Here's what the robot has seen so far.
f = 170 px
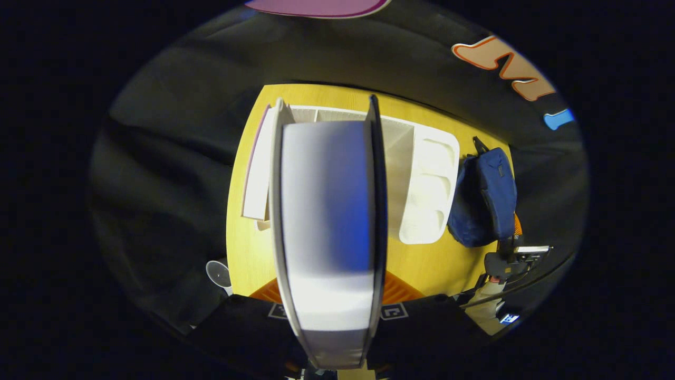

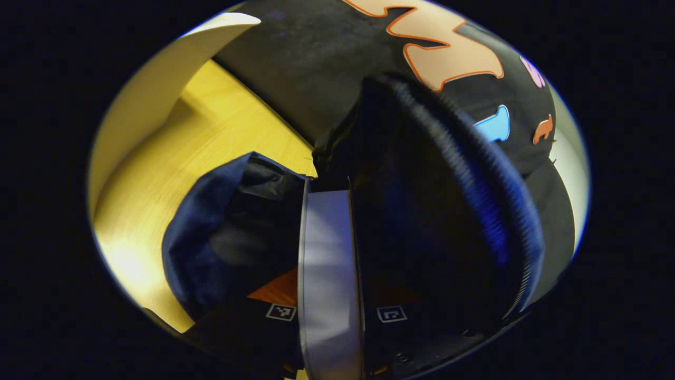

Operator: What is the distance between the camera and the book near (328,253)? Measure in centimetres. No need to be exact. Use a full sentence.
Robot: The estimated depth of the book near (328,253) from the camera is 8 cm.
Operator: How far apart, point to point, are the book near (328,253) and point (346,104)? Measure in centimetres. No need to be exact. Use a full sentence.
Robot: Point (346,104) lies at a distance from the book near (328,253) of about 33 cm.
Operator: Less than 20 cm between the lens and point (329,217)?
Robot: yes
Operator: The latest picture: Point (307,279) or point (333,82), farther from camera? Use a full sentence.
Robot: Between point (307,279) and point (333,82), the more distant from the lens is point (333,82).
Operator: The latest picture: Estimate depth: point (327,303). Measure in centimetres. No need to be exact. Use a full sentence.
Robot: Relative to the camera, point (327,303) sits at a depth of 6 cm.
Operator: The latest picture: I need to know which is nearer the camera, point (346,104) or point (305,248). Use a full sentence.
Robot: Between point (305,248) and point (346,104), the nearer to the camera turns out to be point (305,248).
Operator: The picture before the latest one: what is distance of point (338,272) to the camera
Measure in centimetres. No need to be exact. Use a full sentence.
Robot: The distance from the camera to point (338,272) is 7 cm.
